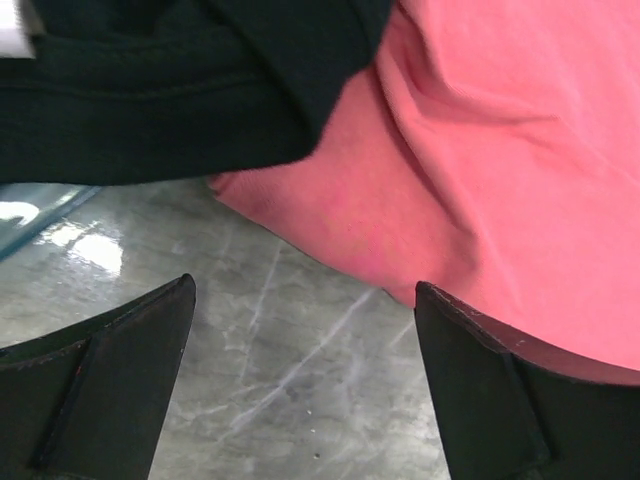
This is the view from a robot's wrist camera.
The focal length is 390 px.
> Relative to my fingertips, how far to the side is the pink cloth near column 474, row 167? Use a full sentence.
To be in line with the pink cloth, the fingertips should slide 8.3cm right.
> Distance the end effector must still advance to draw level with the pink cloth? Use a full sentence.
In the pointing direction, the distance still to close between the jaws and the pink cloth is 7.2cm.
